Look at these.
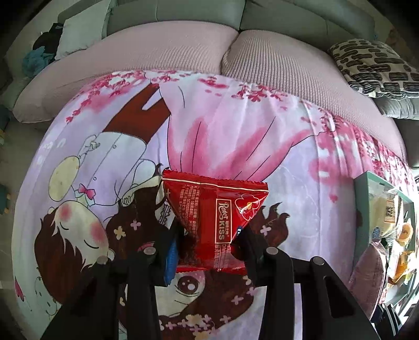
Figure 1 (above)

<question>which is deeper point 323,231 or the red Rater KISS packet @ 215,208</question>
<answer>Point 323,231, it's more distant.</answer>
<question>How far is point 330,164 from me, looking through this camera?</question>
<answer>About 17.8 centimeters.</answer>
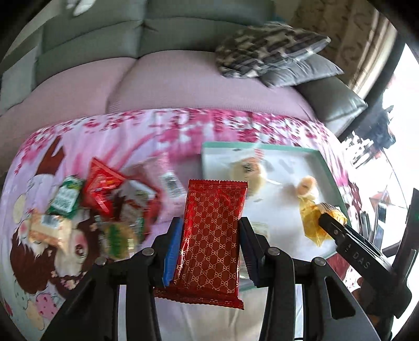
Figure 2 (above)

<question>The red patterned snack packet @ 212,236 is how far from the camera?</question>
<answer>11.4 centimeters or so.</answer>
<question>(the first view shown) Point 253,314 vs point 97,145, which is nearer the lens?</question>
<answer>Closer: point 253,314</answer>
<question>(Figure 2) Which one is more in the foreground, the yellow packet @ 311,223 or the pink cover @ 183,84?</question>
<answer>the yellow packet</answer>
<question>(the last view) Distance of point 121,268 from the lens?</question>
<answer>It's 6.8 centimeters away.</answer>
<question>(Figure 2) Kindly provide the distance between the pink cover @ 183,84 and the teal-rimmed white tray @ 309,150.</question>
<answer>Approximately 38.4 centimeters.</answer>
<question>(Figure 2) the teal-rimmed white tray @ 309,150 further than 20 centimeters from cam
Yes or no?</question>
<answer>Yes</answer>
